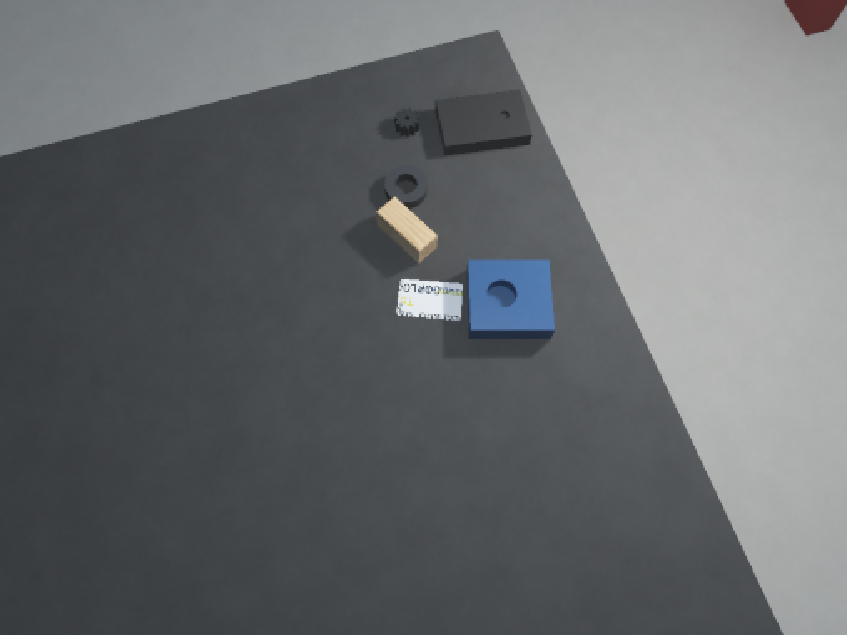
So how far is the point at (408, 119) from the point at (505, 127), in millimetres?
approximately 142 millimetres

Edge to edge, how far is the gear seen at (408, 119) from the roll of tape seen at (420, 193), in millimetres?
approximately 60 millimetres

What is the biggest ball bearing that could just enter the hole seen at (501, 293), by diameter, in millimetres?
approximately 40 millimetres

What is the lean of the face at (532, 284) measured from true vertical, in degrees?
approximately 90°

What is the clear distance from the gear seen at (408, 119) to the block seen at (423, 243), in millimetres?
approximately 123 millimetres

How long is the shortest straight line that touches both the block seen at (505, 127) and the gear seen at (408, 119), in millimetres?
approximately 28 millimetres

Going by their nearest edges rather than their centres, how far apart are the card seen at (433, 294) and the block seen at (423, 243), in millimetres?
approximately 25 millimetres

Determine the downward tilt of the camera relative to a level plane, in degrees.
approximately 68°

